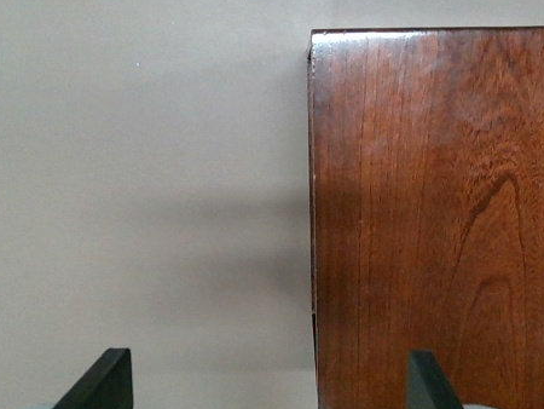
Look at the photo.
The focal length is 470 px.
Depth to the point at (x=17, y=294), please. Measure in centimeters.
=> About 64.0 cm.
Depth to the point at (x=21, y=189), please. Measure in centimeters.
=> About 60.5 cm.
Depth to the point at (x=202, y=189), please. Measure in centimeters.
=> About 59.5 cm.
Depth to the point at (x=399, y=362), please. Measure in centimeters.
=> About 41.1 cm.
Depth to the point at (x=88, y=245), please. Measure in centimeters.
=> About 61.9 cm.
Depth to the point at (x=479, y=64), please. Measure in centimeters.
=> About 34.6 cm.
